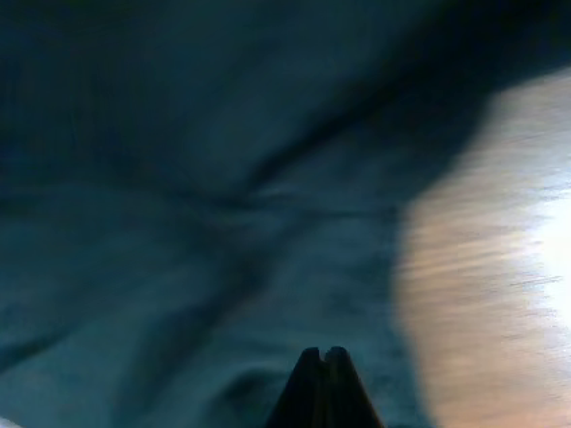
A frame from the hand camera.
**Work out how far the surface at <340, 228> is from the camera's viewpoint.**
About 121 mm.

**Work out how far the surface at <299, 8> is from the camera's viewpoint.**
About 102 mm.

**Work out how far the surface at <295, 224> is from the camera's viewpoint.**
About 122 mm.

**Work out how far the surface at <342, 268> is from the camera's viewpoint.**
About 126 mm.

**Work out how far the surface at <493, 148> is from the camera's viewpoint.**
About 109 mm.

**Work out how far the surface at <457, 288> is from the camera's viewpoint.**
About 125 mm.

